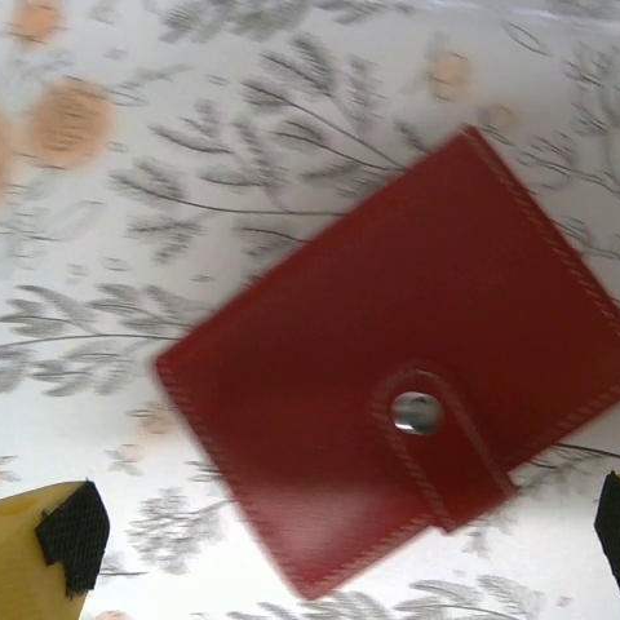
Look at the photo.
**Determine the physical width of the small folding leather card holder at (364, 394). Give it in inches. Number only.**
4.1

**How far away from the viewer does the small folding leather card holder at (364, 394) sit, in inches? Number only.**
4.9

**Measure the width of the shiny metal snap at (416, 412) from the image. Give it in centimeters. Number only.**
1.1

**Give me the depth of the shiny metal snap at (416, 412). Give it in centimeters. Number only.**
11.9

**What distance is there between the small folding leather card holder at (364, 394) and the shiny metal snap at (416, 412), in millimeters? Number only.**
13

